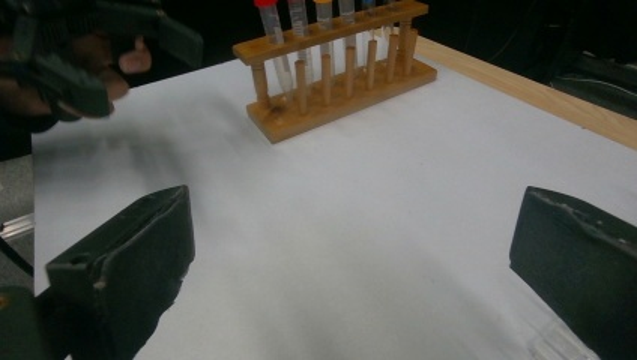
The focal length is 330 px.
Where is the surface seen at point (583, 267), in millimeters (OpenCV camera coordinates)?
(55, 18, 67)

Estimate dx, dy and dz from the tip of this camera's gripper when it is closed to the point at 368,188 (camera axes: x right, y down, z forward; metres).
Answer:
(0.037, -0.001, 0.182)

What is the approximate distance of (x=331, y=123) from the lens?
1.205 ft

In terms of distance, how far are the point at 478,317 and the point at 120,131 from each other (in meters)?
0.399

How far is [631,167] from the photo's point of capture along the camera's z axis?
0.296 metres

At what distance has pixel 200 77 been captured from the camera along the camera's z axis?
18.23 inches

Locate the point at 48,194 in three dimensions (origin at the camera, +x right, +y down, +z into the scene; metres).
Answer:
(-0.256, 0.013, 0.308)

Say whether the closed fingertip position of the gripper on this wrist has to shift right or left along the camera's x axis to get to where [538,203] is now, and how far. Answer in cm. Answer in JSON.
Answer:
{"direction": "right", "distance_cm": 4.3}

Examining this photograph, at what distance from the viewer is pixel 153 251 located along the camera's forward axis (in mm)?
70

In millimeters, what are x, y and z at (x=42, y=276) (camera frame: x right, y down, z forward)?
(-207, 72, 243)

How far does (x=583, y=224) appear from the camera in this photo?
0.067 meters

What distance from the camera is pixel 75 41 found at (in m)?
0.241

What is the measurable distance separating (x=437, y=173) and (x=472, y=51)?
4.438 ft

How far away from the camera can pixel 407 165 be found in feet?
1.029

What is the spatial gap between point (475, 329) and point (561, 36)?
1.593 meters

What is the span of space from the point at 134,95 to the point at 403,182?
372 millimetres

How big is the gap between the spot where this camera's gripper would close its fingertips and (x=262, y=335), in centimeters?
13.8

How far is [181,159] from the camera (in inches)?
13.20

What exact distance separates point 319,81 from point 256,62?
107 millimetres

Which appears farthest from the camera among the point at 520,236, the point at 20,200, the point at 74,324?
the point at 20,200

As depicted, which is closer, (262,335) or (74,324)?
(74,324)

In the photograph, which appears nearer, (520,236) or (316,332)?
(520,236)

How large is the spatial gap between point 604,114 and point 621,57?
1810mm

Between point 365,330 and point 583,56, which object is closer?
point 365,330

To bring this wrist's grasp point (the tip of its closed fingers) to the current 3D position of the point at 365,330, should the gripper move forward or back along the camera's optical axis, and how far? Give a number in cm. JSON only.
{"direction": "forward", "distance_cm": 9.4}

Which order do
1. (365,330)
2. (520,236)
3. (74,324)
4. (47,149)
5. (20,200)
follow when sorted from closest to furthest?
(74,324), (520,236), (365,330), (47,149), (20,200)

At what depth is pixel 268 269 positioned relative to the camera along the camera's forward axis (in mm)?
240
